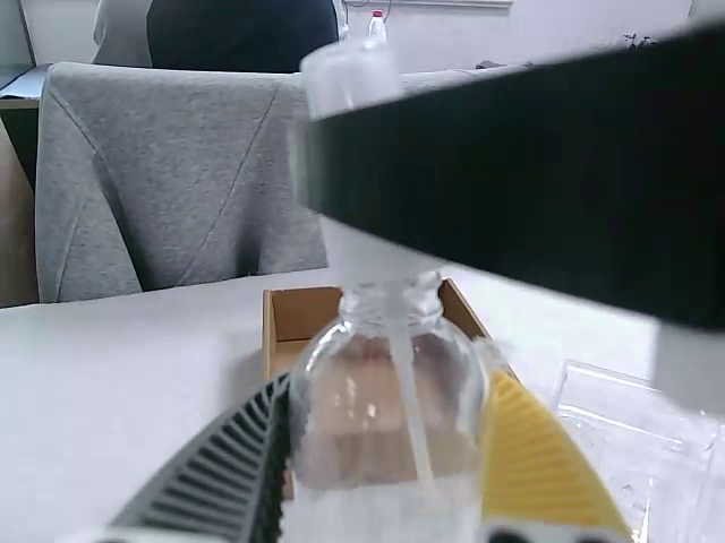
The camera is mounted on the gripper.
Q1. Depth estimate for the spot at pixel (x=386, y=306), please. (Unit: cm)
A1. Looks like 9.8 centimeters.

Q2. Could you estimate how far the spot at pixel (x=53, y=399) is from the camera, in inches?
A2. 15.1 inches, roughly.

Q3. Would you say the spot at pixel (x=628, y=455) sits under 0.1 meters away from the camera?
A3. no

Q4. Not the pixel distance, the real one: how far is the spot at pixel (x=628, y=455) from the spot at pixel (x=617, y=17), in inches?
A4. 111.5 inches

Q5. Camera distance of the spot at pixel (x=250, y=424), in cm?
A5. That's 9.8 centimeters.

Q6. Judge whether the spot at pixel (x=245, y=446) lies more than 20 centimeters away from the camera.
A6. no

